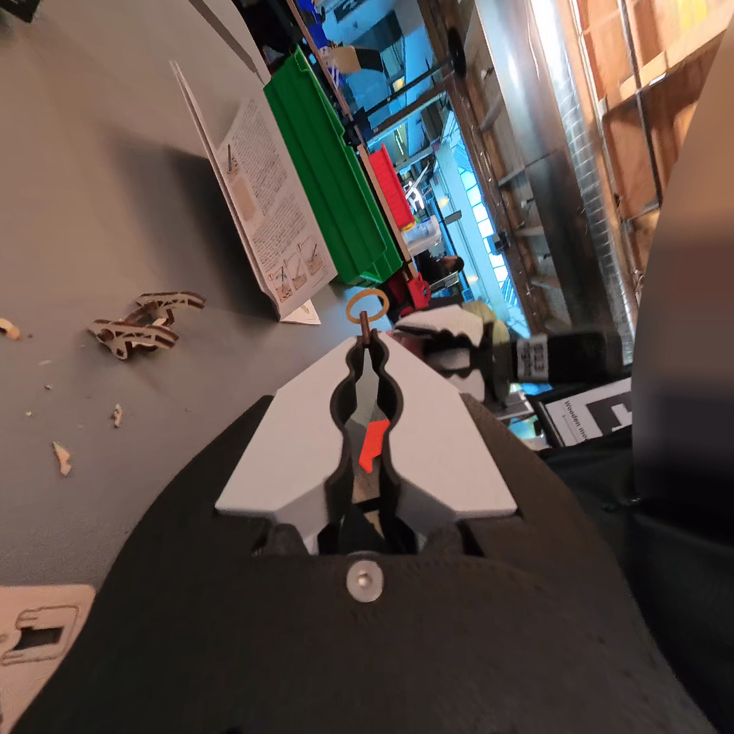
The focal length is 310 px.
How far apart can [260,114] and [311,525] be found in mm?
293

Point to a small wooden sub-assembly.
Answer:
(139, 325)

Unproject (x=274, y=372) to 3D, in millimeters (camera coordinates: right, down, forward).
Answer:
(-74, 4, 245)

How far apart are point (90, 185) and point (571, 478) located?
0.42 m

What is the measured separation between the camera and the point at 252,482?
6.9 cm

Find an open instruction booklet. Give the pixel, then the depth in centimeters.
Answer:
(258, 190), 26.0 centimeters

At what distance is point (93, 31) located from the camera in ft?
0.68

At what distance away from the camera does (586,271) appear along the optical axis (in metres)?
3.96

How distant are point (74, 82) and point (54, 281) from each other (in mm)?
143

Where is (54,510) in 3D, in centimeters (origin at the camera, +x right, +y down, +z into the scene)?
(-10.2, 4.7, 10.0)

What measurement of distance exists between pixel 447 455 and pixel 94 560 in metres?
0.12

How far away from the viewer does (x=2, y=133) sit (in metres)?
0.13

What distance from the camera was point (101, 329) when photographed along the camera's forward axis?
5.12 inches

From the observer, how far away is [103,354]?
13.3cm

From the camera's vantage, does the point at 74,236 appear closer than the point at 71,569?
No

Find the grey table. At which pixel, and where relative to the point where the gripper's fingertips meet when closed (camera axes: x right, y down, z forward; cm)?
[99, 198], offset (-14.0, -7.2, 0.9)

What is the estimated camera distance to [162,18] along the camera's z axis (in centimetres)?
31.0

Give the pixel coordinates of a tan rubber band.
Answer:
(367,305)

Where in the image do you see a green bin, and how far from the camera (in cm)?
(329, 179), 42.2 cm

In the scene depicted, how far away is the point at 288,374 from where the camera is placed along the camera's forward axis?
265 mm

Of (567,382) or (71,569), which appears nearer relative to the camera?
(71,569)

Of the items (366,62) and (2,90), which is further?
(366,62)
